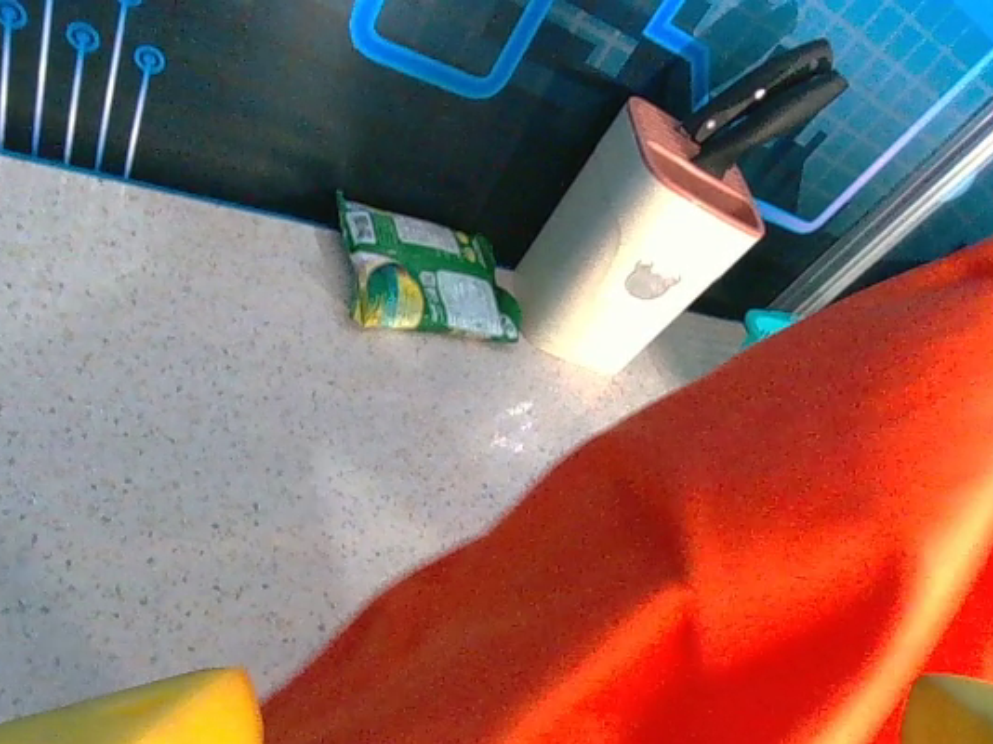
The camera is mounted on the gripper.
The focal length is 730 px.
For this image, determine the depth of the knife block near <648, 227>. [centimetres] about 57.9cm
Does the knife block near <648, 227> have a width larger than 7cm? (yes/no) yes
